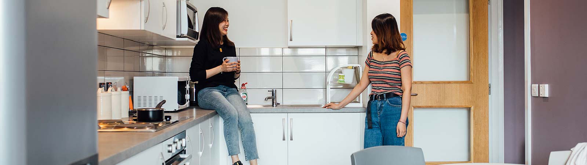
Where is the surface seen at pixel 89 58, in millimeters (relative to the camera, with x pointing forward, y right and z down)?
(819, -395, -46)

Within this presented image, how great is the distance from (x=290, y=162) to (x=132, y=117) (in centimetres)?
123

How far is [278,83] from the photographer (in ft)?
11.5

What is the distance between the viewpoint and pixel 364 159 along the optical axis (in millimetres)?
1495

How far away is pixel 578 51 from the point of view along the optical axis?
221 cm

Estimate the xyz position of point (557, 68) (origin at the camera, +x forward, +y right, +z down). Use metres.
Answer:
(2.38, 1.49, -0.08)

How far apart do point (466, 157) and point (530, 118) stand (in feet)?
2.52

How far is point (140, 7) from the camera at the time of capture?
6.90ft

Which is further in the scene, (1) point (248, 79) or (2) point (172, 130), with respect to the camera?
(1) point (248, 79)

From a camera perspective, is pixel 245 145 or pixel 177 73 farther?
pixel 177 73

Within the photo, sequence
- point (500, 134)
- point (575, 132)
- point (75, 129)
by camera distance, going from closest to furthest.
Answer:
1. point (75, 129)
2. point (575, 132)
3. point (500, 134)

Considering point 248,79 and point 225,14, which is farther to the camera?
point 248,79

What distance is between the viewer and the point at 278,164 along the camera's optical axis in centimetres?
308

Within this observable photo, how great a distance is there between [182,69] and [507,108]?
2.62 m

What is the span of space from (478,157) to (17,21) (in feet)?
10.7

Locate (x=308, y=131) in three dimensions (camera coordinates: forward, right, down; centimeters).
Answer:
(306, 11, 35)

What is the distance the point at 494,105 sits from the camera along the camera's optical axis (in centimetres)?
328

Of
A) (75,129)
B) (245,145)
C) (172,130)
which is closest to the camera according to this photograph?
(75,129)

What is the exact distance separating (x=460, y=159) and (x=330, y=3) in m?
1.59

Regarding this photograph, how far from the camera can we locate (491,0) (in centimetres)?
329

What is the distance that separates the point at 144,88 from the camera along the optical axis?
2666mm

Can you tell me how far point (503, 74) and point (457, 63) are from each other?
1.23ft

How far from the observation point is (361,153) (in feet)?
4.88
